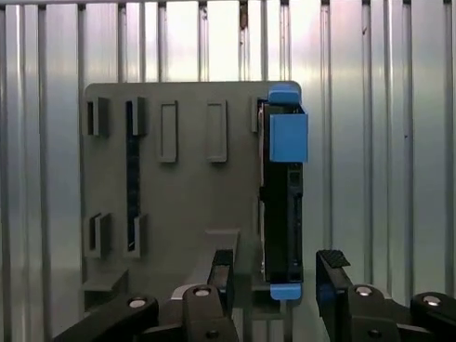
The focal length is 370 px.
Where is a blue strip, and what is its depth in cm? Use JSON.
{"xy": [280, 291], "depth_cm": 19.5}
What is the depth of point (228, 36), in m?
0.360
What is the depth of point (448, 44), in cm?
35.9
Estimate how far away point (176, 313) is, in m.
0.108
